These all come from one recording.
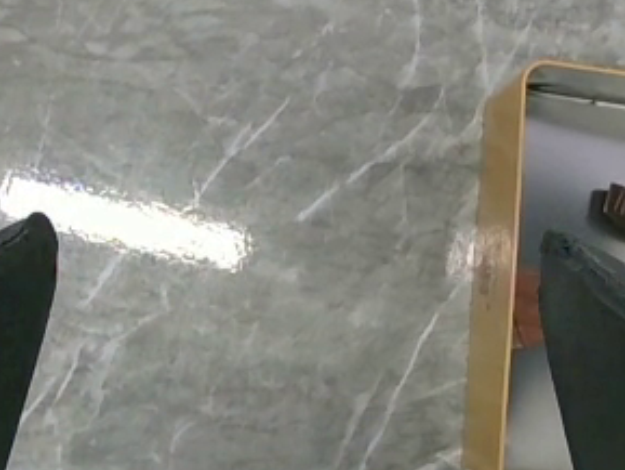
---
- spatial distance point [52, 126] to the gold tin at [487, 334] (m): 0.219
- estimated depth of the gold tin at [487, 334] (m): 0.387
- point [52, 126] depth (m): 0.387
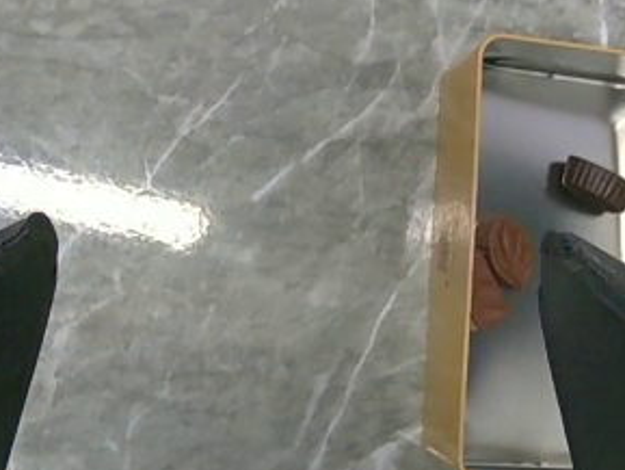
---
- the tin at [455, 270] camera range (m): 0.374
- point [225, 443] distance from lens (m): 0.381
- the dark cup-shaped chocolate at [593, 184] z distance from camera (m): 0.397
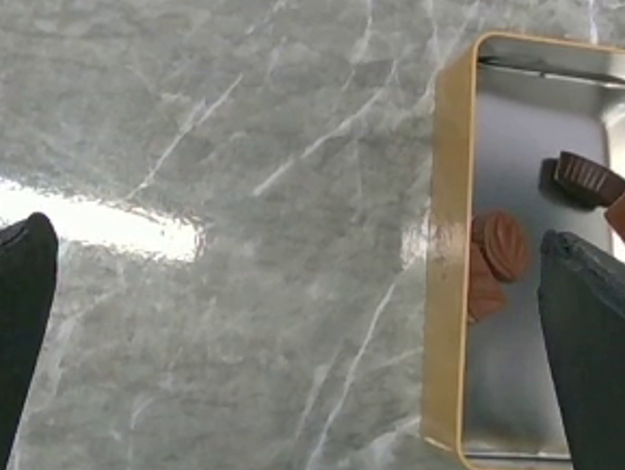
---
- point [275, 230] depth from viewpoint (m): 0.398
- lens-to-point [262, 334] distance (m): 0.393
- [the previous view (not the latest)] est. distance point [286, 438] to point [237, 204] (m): 0.106
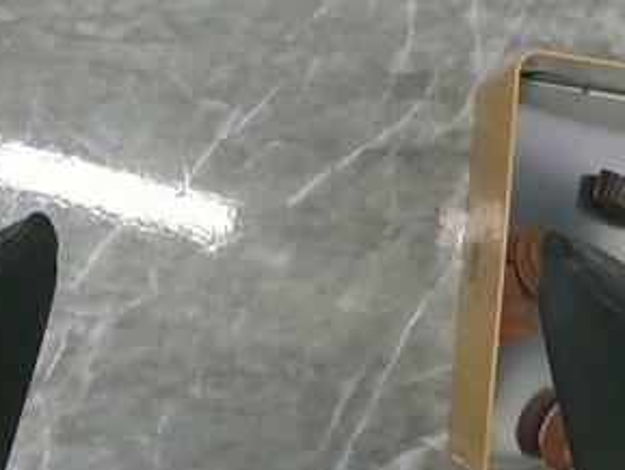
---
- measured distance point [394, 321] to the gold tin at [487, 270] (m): 0.051
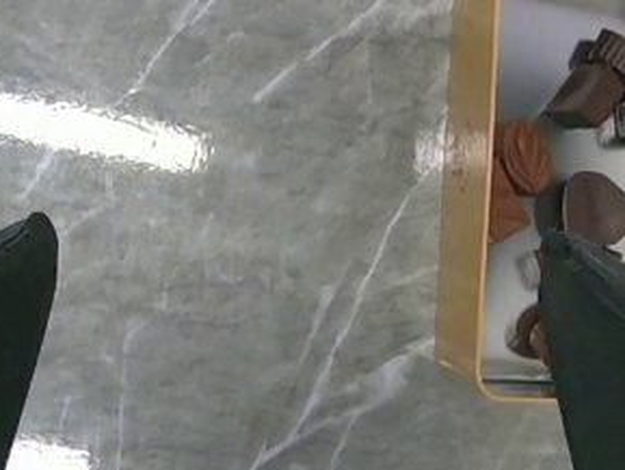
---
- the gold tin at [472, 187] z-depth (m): 0.340
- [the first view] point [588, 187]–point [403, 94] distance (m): 0.103
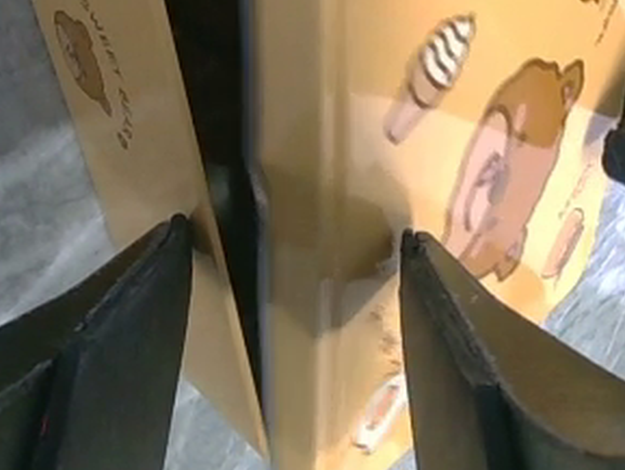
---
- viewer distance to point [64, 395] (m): 0.083
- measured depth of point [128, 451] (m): 0.109
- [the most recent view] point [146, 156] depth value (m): 0.152
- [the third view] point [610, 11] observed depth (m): 0.440
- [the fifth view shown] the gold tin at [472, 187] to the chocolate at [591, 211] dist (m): 0.060
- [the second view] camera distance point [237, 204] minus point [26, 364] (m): 0.247
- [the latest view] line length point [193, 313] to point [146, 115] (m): 0.044
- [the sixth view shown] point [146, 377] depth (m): 0.117
